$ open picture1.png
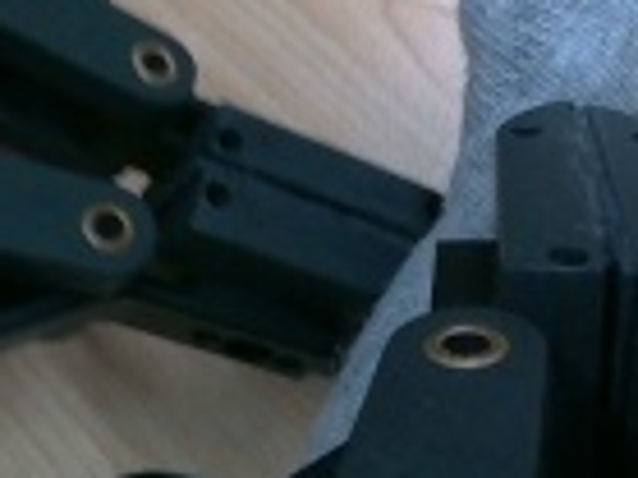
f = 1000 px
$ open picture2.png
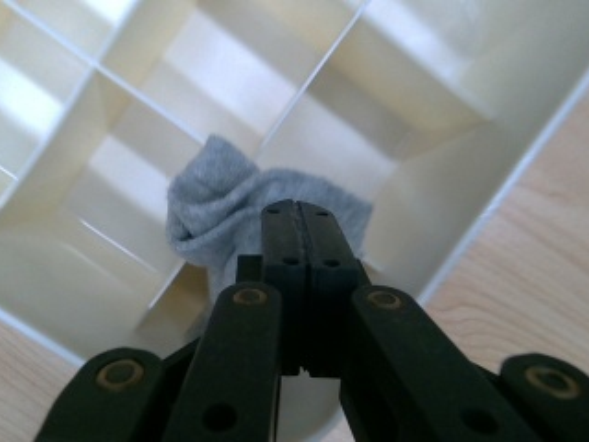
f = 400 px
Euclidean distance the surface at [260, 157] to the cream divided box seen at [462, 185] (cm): 8.4
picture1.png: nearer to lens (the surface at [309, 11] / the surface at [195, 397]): surface at [195, 397]
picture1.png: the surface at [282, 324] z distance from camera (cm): 10.3
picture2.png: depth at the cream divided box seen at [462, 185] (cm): 13.1
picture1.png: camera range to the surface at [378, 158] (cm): 15.4
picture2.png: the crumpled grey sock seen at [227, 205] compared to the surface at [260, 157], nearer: crumpled grey sock seen at [227, 205]
